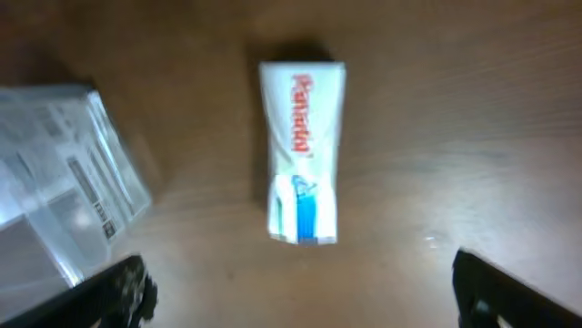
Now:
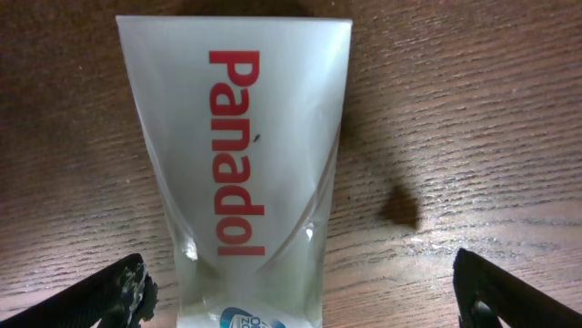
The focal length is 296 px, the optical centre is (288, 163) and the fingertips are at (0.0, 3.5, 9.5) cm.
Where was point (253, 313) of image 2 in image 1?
[303, 178]
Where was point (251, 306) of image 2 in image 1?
[303, 174]
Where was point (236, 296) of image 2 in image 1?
[297, 169]
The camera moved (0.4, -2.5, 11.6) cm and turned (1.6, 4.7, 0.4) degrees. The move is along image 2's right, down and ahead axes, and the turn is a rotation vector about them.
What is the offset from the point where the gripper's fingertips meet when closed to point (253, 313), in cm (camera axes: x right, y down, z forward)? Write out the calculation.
Same point in image 1: (303, 178)
Lens distortion: small
With the camera's turn undone = (303, 178) rotated by (-1.6, -4.7, -0.4) degrees = (279, 186)
Disparity in y = 186 − 313 = -127 px
Pixels from centre = 186 − 163 = 23 px
Depth = (focal length × move down − pixels from centre × move ahead) ÷ disparity = (296 × (-2.5) − 23 × 11.6) ÷ (-127) = (-740 − 266.8) ÷ (-127) = -1006.8 ÷ (-127) = 7.9 cm
Right of the camera = (x − centre x) × depth ÷ focal length = (253 − 288) × 7.9 ÷ 296 = -0.9 cm
Down from the camera = (y − centre y) × depth ÷ focal length = (313 − 163) × 7.9 ÷ 296 = 4.0 cm
Offset = (right, down, depth) − fingertips = (-0.9, 4.0, 7.9) − (0.0, 3.5, 9.5) = (-0.9, 0.5, -1.6) cm
Would the fingertips close on that exact spot? yes
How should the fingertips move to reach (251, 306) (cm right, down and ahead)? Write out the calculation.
Same point in image 1: (303, 174)
Lens distortion: small
With the camera's turn undone = (303, 174) rotated by (-1.6, -4.7, -0.4) degrees = (279, 182)
Disparity in y = 182 − 306 = -124 px
Pixels from centre = 182 − 163 = 19 px
Depth = (focal length × move down − pixels from centre × move ahead) ÷ disparity = (296 × (-2.5) − 19 × 11.6) ÷ (-124) = (-740 − 220.4) ÷ (-124) = -960.4 ÷ (-124) = 7.7 cm
Right of the camera = (x − centre x) × depth ÷ focal length = (251 − 288) × 7.7 ÷ 296 = -1.0 cm
Down from the camera = (y − centre y) × depth ÷ focal length = (306 − 163) × 7.7 ÷ 296 = 3.7 cm
Offset = (right, down, depth) − fingertips = (-1.0, 3.7, 7.7) − (0.0, 3.5, 9.5) = (-1.0, 0.2, -1.8) cm
Would the fingertips close on that exact spot? yes
